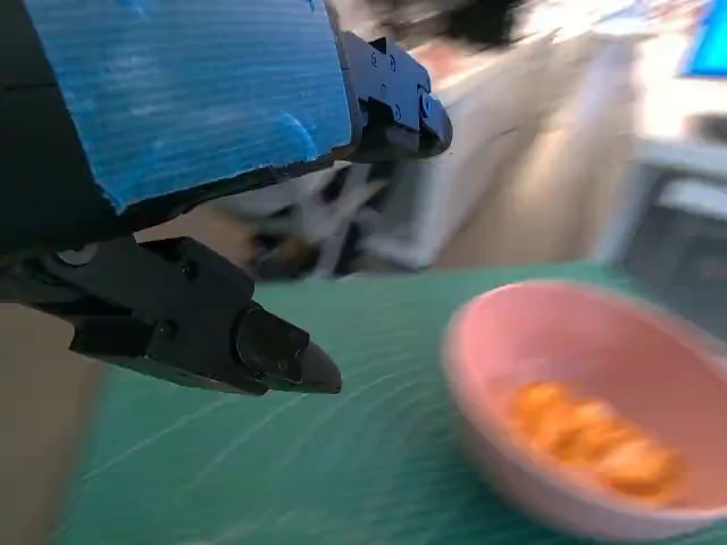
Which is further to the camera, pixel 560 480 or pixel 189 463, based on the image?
pixel 189 463

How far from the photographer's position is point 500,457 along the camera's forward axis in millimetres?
256

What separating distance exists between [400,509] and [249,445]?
118 millimetres

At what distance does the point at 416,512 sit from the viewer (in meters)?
0.301

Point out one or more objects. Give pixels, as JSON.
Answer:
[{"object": "bowl", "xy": [568, 397]}]

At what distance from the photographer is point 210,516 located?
287mm

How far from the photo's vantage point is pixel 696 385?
0.310 metres

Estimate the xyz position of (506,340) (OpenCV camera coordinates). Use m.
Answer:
(0.117, 0.053, 0.362)

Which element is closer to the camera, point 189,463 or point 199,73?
point 199,73

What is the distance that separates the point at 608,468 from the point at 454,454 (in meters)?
0.108

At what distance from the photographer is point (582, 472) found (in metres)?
0.272

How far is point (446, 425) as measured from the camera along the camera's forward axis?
1.186ft

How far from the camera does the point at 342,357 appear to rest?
413mm

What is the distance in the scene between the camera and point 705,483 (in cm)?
26.7

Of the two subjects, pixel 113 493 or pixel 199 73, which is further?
pixel 113 493

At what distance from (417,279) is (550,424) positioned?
0.826ft

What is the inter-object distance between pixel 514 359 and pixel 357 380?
0.134 meters

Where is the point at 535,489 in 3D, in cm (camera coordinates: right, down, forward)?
(9.7, 12.0, 24.7)
